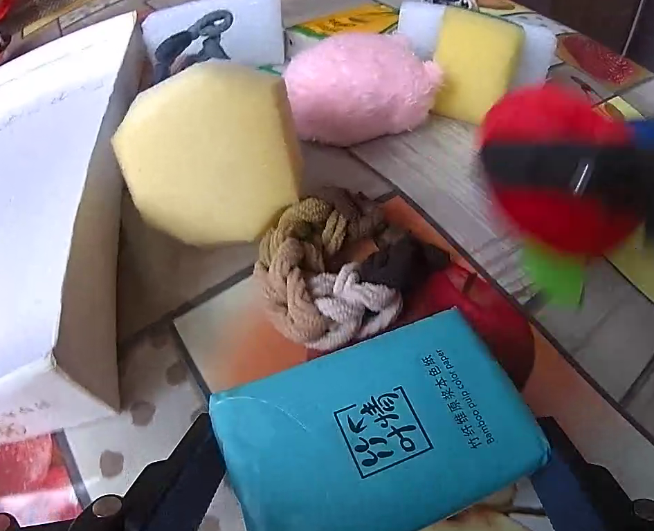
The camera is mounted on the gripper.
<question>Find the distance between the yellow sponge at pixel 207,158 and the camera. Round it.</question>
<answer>13 cm</answer>
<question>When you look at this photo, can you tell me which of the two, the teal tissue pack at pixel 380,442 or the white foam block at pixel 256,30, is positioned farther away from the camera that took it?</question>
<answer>the white foam block</answer>
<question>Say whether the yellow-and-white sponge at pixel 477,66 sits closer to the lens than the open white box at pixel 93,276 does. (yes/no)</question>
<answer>no</answer>
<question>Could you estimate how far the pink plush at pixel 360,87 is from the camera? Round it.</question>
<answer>17 cm</answer>
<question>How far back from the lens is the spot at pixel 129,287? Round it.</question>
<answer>15 cm</answer>
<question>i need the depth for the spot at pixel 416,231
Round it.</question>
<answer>16 cm</answer>
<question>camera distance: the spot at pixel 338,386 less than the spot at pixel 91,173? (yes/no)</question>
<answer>yes</answer>
